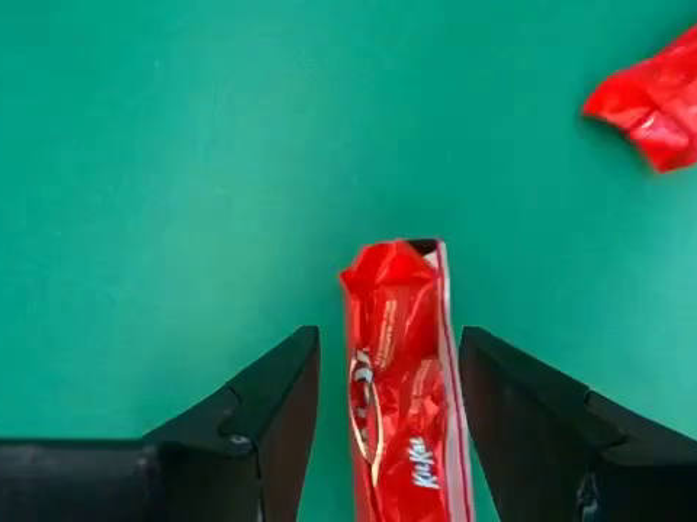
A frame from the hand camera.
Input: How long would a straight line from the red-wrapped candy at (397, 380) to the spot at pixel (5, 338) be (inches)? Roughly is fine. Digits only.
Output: 4
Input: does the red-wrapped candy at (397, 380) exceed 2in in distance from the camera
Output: Yes.
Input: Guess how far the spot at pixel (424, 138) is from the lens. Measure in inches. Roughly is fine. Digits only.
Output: 6
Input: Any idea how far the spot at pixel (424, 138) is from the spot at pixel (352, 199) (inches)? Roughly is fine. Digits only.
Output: 1
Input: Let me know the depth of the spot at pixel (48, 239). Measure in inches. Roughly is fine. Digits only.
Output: 5
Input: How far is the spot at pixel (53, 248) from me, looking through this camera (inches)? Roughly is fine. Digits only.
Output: 5
